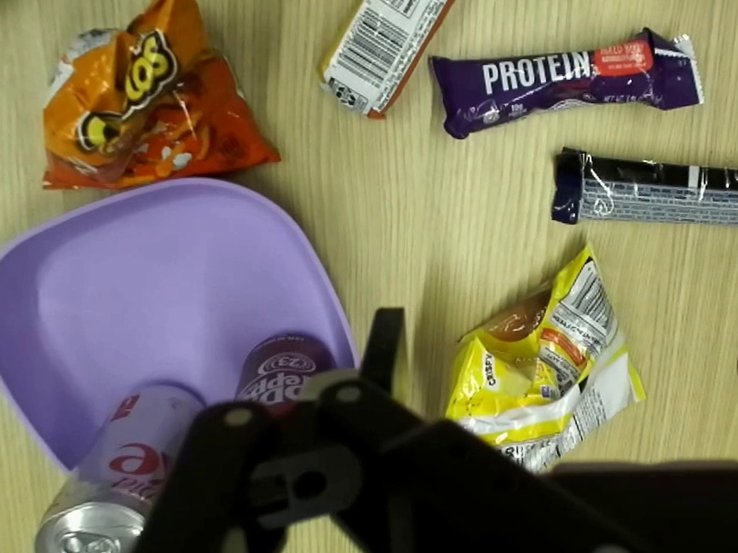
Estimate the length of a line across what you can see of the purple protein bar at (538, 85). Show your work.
Actual span: about 14.4 cm
Edges: (441, 99), (695, 63)
Span in pixels = sqrt((695 - 441)^2 + (99 - 63)^2) = 257 px
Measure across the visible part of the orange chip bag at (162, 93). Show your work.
Actual span: about 9.7 cm
Edges: (46, 155), (226, 60)
Span in pixels = sqrt((226 - 46)^2 + (155 - 60)^2) = 204 px
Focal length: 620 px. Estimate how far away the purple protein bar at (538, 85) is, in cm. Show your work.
Depth = focal length * actual span / span in pixels = 620 * 14.4 / 257 = 34.7 cm
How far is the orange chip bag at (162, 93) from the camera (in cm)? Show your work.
Depth = focal length * actual span / span in pixels = 620 * 9.7 / 204 = 29.5 cm
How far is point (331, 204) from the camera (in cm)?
36.4
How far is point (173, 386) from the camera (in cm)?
38.3
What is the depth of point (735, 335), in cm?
43.4
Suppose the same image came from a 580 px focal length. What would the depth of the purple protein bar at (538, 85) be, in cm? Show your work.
Depth = focal length * actual span / span in pixels = 580 * 14.4 / 257 = 32.5 cm
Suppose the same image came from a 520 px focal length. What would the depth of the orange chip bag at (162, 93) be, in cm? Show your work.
Depth = focal length * actual span / span in pixels = 520 * 9.7 / 204 = 24.7 cm
